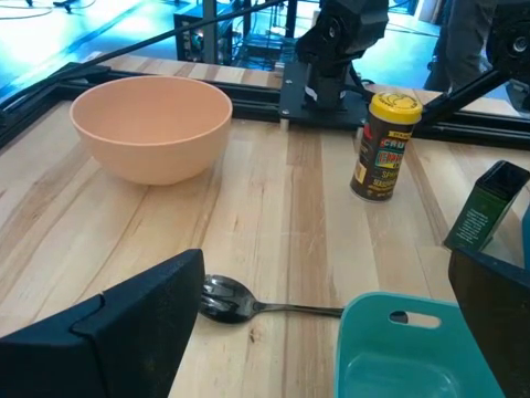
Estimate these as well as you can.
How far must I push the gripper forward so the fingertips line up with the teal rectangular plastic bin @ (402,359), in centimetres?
10.2
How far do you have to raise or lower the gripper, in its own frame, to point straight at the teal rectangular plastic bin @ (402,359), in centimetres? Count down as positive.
13.4
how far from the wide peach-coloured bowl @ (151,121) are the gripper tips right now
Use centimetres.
36.7
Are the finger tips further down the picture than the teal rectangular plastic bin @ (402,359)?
no
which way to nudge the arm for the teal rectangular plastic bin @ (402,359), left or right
right
